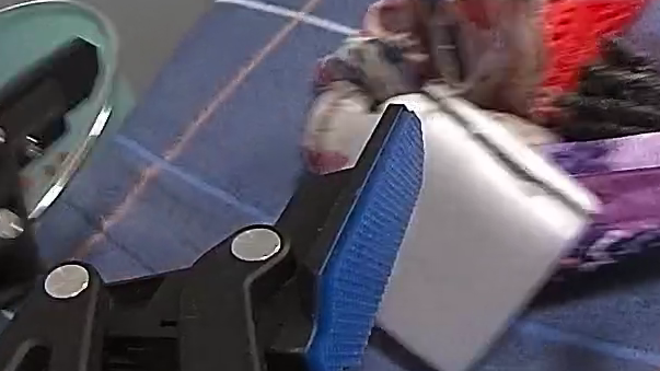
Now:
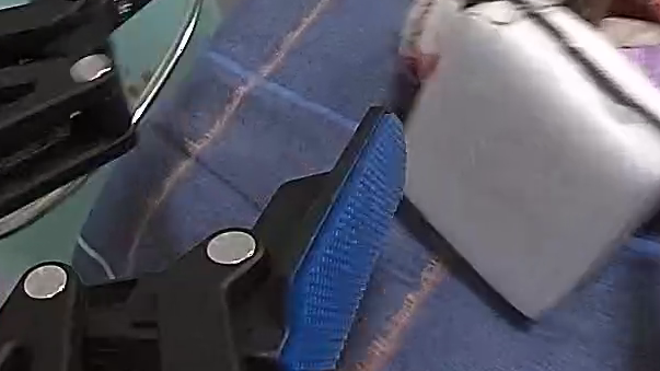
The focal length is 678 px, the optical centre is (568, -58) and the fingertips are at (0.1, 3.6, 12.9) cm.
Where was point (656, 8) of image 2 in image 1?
[528, 106]
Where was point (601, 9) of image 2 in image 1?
[486, 104]
